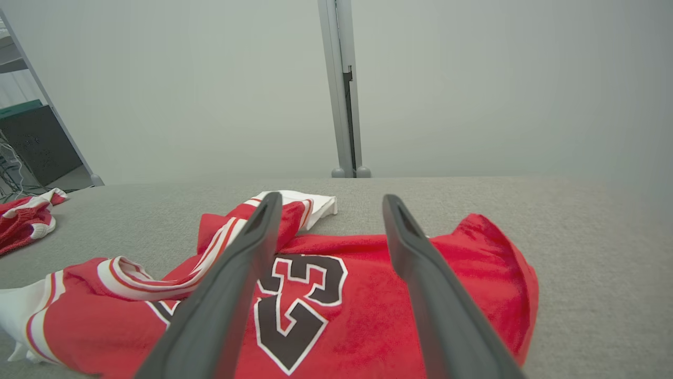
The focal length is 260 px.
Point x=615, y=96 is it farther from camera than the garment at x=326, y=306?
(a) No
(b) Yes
b
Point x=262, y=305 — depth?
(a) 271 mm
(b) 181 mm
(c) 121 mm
b
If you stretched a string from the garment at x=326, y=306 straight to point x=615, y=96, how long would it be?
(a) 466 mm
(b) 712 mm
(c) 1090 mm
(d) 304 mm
b
